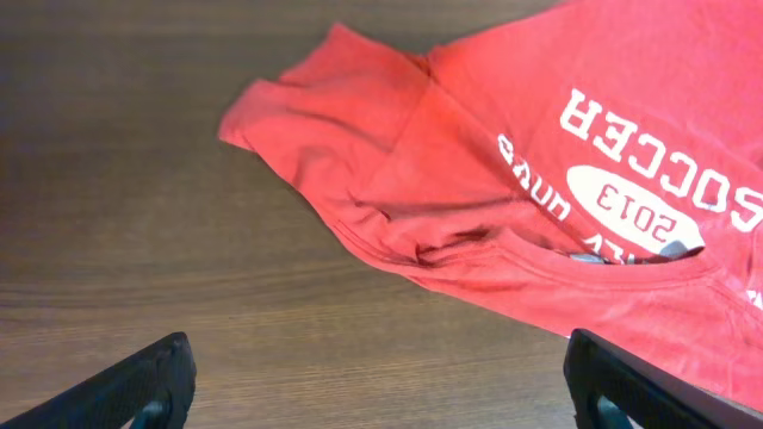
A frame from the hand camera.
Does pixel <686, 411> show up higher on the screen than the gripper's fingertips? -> no
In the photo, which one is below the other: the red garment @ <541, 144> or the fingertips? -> the fingertips
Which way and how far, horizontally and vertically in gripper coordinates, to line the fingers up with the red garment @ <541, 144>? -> 0.160 metres to the right, 0.035 metres down
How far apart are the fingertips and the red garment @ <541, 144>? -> 0.351 metres
